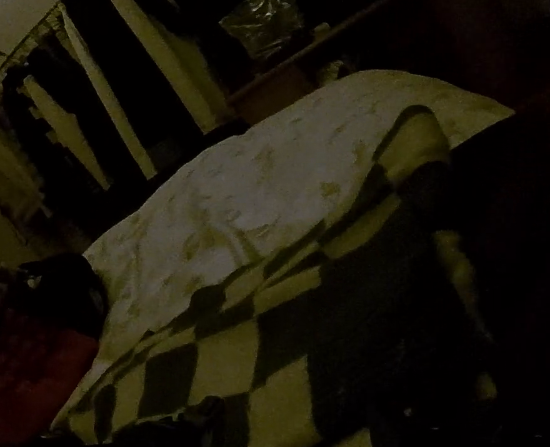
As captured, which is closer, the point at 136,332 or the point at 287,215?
the point at 287,215

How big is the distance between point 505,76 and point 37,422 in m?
1.796

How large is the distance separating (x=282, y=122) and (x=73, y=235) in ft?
5.039

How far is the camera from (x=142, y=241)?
2.896 feet

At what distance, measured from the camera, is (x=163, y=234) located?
81.7 centimetres

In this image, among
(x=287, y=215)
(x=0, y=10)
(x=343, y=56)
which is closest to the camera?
(x=287, y=215)

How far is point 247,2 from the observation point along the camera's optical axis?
1.626 metres

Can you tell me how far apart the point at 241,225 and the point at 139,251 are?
403mm

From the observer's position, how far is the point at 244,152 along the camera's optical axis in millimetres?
827

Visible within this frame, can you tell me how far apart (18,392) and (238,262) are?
383mm

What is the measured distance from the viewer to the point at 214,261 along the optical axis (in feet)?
1.624

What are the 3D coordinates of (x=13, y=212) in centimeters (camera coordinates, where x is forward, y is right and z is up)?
(192.9, -120.6, 9.0)

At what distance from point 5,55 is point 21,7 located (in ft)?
0.810

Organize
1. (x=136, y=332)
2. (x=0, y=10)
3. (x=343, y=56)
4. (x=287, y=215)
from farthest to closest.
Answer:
(x=0, y=10), (x=343, y=56), (x=136, y=332), (x=287, y=215)

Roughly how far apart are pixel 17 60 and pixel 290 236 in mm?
2008

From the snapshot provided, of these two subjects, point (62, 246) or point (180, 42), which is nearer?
point (180, 42)

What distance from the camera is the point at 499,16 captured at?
4.973ft

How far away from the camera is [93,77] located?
5.623ft

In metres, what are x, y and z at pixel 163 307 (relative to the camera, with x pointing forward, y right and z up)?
(0.546, -0.134, -0.098)

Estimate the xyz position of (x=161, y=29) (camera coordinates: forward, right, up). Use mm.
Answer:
(1691, -442, 768)

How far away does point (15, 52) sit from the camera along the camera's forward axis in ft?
6.043

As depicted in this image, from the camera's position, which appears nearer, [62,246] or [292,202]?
[292,202]

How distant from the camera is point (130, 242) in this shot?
915 mm
